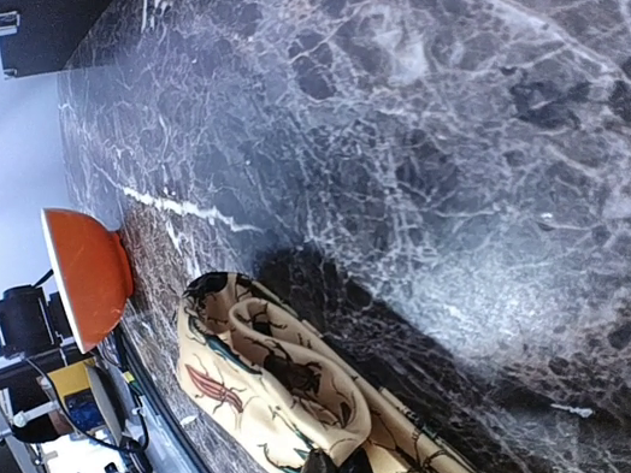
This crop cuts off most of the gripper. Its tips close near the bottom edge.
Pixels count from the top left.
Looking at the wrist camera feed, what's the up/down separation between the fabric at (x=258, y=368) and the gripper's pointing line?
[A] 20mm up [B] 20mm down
A
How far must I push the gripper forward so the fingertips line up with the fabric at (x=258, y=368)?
14mm.
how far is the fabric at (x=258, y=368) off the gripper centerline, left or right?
19mm left.
